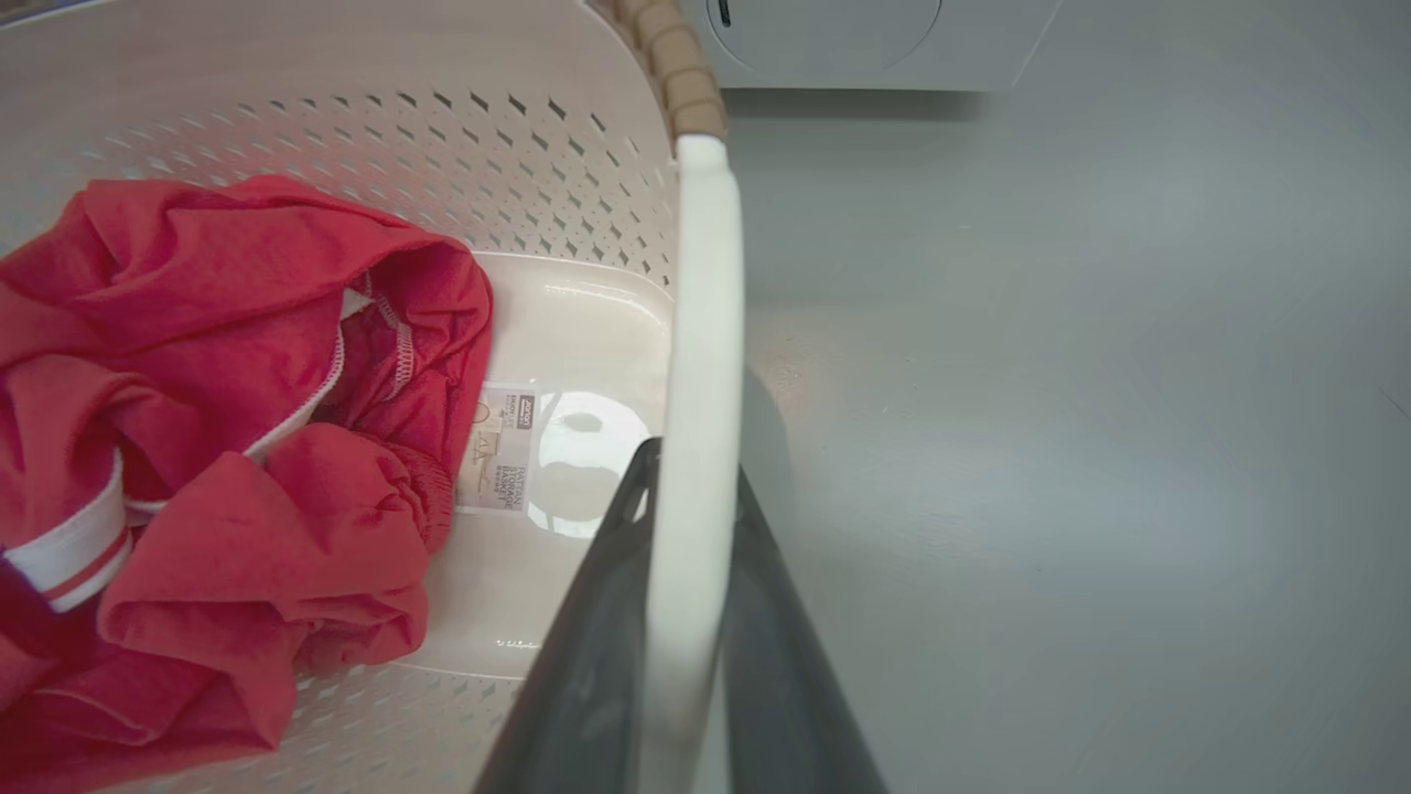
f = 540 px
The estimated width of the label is three centimetres.
